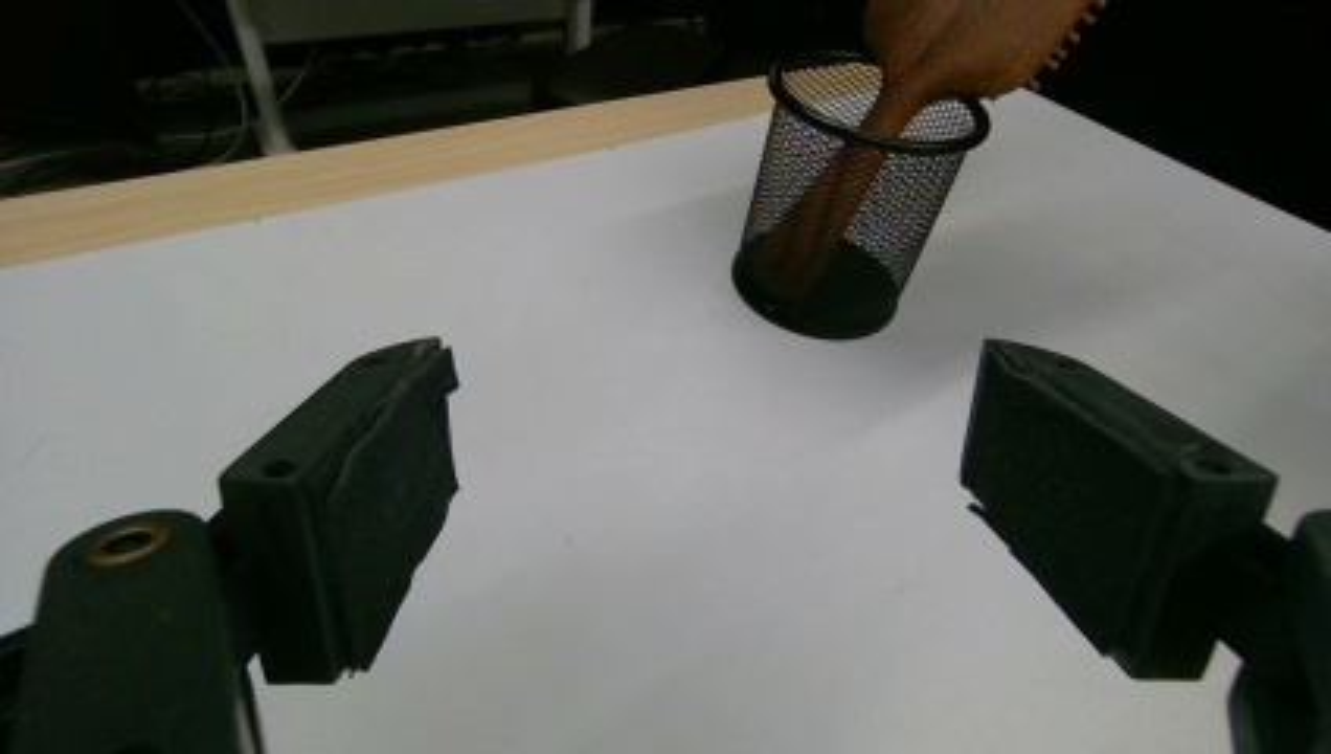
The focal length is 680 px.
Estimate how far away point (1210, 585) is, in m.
0.071
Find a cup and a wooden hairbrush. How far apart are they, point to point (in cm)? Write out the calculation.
Cup: at (852, 186), depth ≈ 26.3 cm
Wooden hairbrush: at (959, 48), depth ≈ 27.5 cm
Difference across the image ≈ 7.6 cm
Depth difference = 27.5 - 26.3 = 1.2 cm
Straight-line distance = sqrt(difference across the image^2 + depth difference^2) = sqrt(7.6^2 + 1.2^2) = 7.7 cm
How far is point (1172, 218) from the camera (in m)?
0.447
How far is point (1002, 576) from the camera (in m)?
0.236
